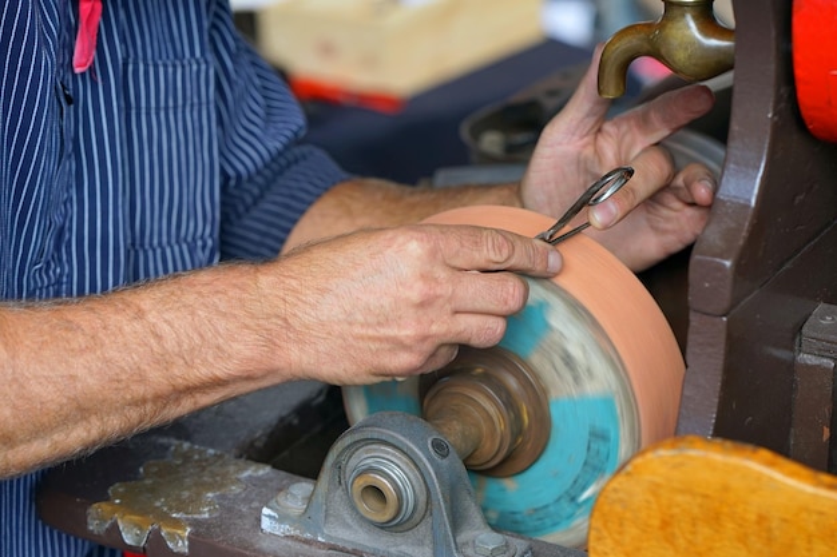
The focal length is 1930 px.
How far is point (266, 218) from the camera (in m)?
1.59
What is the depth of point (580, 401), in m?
1.23
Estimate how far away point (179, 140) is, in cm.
147.9
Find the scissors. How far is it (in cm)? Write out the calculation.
Position in the image: (587, 201)
Edges: (544, 241), (631, 167)
Apparent size = sqrt((631 - 544)^2 + (241 - 167)^2) = 114 px
Actual size: about 7.5 cm
Depth = focal length * actual size / apparent size = 1930 * 7.5 / 114 = 127.0 cm
